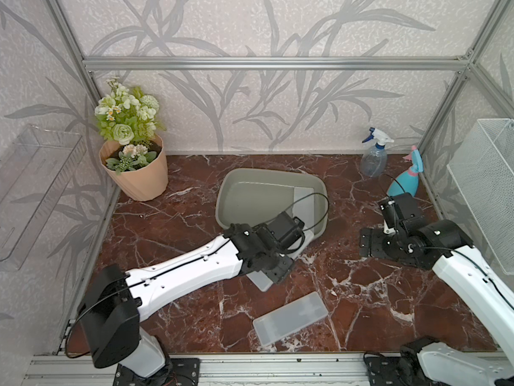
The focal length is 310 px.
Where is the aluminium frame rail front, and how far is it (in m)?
(222, 377), 0.758 m
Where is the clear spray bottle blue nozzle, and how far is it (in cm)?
(374, 161), 116.7 cm
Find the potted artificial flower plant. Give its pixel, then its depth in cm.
(136, 157), 95.8 cm
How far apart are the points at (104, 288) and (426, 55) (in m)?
1.061
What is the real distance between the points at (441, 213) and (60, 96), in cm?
129.5
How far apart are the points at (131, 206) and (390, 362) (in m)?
0.902
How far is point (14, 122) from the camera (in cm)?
72.7
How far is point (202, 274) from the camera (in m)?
0.491
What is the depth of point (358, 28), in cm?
90.8
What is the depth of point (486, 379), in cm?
48.5
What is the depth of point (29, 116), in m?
0.776
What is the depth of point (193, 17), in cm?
87.9
